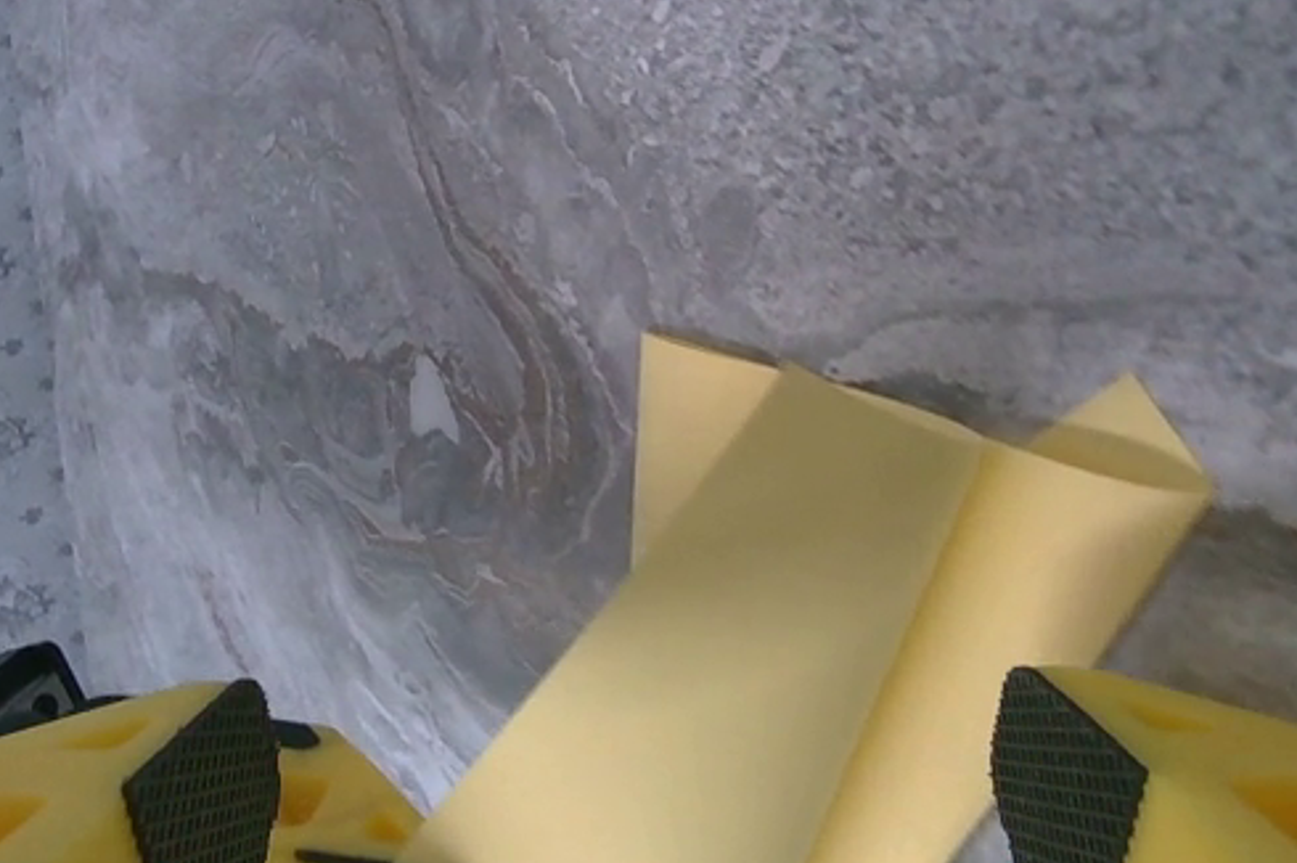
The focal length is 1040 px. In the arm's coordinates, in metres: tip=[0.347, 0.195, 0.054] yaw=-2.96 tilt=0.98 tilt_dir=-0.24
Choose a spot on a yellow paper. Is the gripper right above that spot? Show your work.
Yellow paper: pixel (633, 821)
Where the gripper would land: (887, 631)
Error right in the picture ≈ -0.018 m
Error up in the picture ≈ -0.023 m
Picture right, in the arm's axes = (cos(yaw), sin(yaw)) = (cos(-2.96), sin(-2.96)) = (-0.984, -0.181)
Picture up, in the arm's axes = (-sin(yaw), cos(yaw)) = (0.181, -0.984)
Move = error right * picture right + error up * picture up = -0.018 * (-0.984, -0.181) + (-0.023) * (0.181, -0.984) = (0.014, 0.026) m
Target = tip + move = (0.347, 0.195) + (0.014, 0.026) = (0.361, 0.221) m
Length of the move = sqrt(0.014^2 + 0.026^2) = 0.030 m
Lined up (within 0.02 m)? 0.030 >= 0.02, so no
